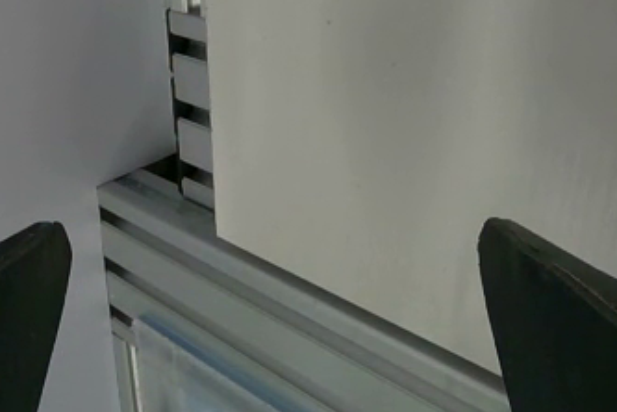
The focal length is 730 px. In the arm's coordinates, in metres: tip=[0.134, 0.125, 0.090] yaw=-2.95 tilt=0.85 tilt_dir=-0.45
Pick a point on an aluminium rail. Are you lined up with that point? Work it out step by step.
Aluminium rail: at (295, 312)
Spot straight below the gripper: (465, 130)
Offset right in the image ~ -0.064 m
Offset up in the image ~ -0.095 m
Image right, in the arm's axes = (cos(yaw), sin(yaw)) = (cos(-2.95), sin(-2.95)) = (-0.982, -0.190)
Image up, in the arm's axes = (-sin(yaw), cos(yaw)) = (0.190, -0.982)
Move = offset right * image right + offset up * image up = -0.064 * (-0.982, -0.190) + (-0.095) * (0.190, -0.982) = (0.045, 0.105) m
New position = tip + move = (0.134, 0.125) + (0.045, 0.105) = (0.179, 0.230) m
Length of the move = sqrt(0.045**2 + 0.105**2) = 0.114 m
Lined up (within 0.02 m)? 0.114 >= 0.02, so no
